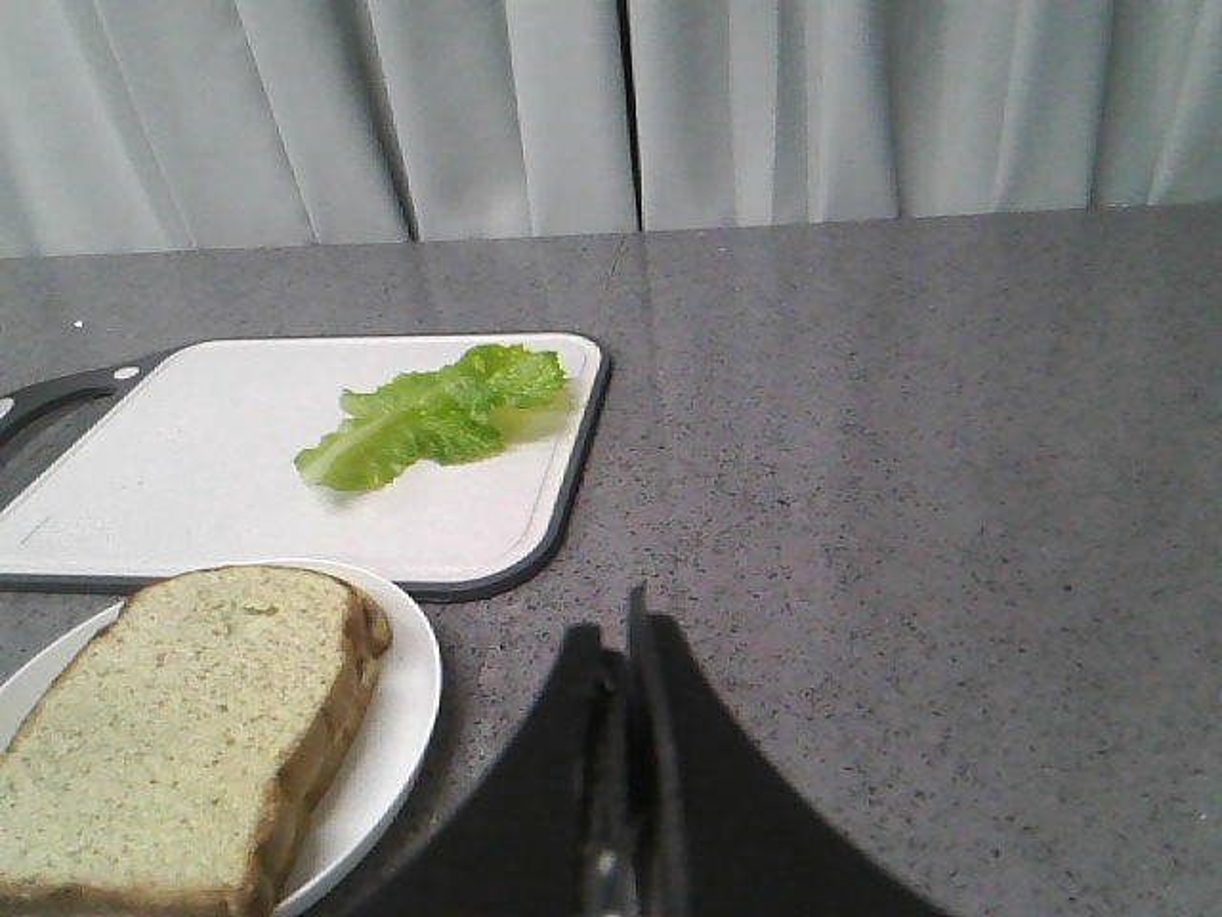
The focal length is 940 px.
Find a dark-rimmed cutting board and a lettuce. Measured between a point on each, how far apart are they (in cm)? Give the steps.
Dark-rimmed cutting board: at (230, 478), depth ≈ 51.2 cm
Lettuce: at (442, 413), depth ≈ 51.5 cm
Difference in the image plane ≈ 11.9 cm
Depth difference = 51.5 - 51.2 = 0.3 cm
Distance = √(difference in the image plane² + depth difference²) = √(11.9² + 0.3²) = 11.9 cm
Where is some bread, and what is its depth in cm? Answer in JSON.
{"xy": [180, 719], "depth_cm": 32.8}
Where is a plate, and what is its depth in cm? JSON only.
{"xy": [396, 719], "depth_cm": 35.1}
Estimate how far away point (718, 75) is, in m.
0.70
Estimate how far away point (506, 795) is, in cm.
7.7
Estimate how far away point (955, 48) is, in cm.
66.0
